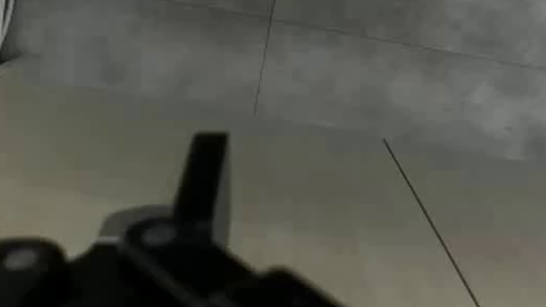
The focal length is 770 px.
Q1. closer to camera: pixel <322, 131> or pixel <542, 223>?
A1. pixel <542, 223>

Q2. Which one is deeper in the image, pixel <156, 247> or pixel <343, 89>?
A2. pixel <343, 89>

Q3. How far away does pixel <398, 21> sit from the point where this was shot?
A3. approximately 4.1 ft

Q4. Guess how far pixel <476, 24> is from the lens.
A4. approximately 4.1 ft

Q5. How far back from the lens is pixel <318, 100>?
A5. approximately 4.2 ft

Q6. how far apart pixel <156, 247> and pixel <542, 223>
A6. approximately 2.7 ft

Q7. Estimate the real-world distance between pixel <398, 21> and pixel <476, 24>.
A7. approximately 0.4 ft

